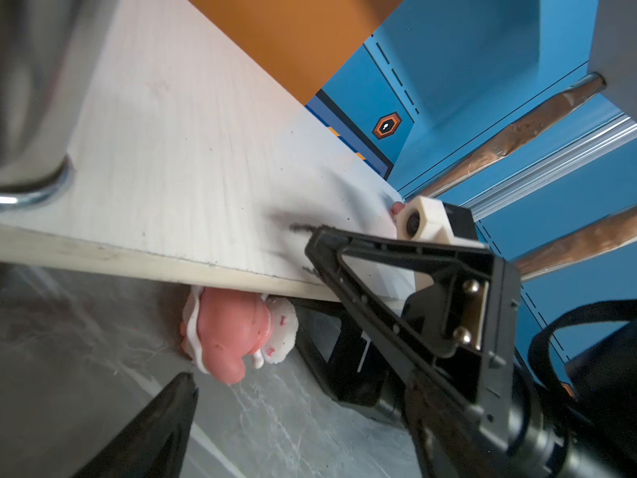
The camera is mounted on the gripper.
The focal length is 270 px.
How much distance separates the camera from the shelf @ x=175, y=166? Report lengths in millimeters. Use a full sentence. From the viewpoint of this photo, the shelf @ x=175, y=166 is 104mm away.
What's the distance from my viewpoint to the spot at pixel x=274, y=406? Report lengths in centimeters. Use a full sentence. The camera is separated from the spot at pixel x=274, y=406 by 16.7cm.
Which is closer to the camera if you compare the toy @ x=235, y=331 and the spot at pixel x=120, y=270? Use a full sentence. Of the toy @ x=235, y=331 and the spot at pixel x=120, y=270, nearest the camera position is the spot at pixel x=120, y=270.
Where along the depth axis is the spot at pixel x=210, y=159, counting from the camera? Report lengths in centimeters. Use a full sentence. The spot at pixel x=210, y=159 appears at a camera distance of 12.3cm.
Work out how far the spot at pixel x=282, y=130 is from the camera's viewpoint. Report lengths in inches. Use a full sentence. In camera coordinates, the spot at pixel x=282, y=130 has a depth of 8.0in.
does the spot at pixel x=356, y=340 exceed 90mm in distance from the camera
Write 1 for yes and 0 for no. 1
